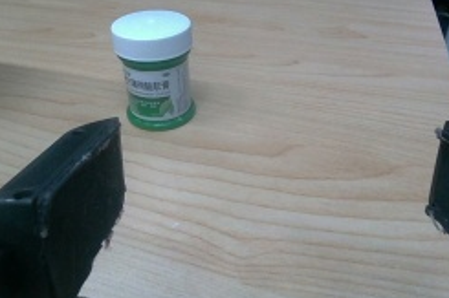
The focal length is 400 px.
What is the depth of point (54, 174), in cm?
6.8
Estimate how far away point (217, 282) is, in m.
0.143
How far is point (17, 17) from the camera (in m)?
0.358
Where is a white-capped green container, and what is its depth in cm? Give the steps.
Position in the image: (153, 31)
Edges: (150, 11), (155, 128)
Apparent size = sqrt((155 - 150)**2 + (128 - 11)**2) = 117 px
Actual size ~ 6.1 cm
Distance from the camera = focal length * actual size / apparent size = 400 * 6.1 / 117 = 20.9 cm
